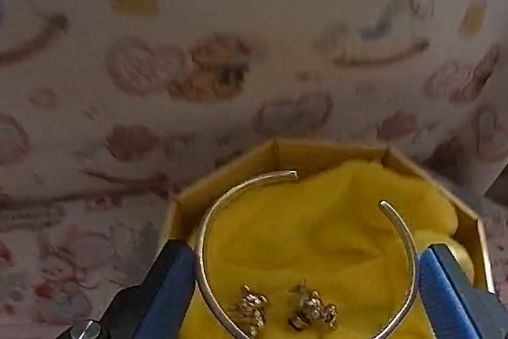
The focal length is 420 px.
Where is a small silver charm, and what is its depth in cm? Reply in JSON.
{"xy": [310, 309], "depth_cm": 14.5}
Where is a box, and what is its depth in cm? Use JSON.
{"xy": [310, 156], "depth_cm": 17.6}
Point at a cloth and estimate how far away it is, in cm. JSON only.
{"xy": [318, 231], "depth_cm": 17.1}
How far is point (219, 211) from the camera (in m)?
0.159
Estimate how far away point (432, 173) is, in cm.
23.7
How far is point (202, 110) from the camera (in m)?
0.164
